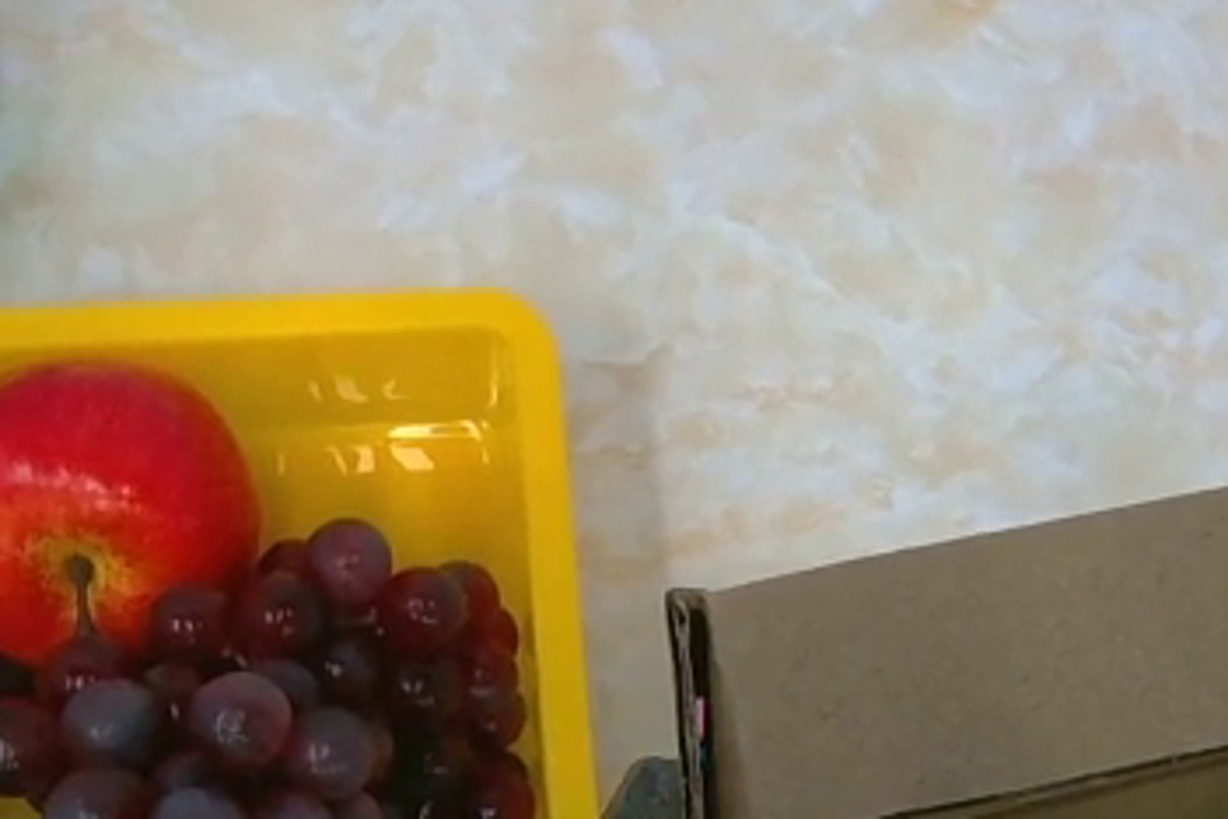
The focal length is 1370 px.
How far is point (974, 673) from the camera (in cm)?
11.0
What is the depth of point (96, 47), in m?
0.415
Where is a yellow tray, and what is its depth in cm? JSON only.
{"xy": [393, 407], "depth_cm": 38.9}
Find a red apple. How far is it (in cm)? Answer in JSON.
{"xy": [89, 491], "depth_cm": 30.6}
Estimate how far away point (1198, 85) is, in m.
0.474
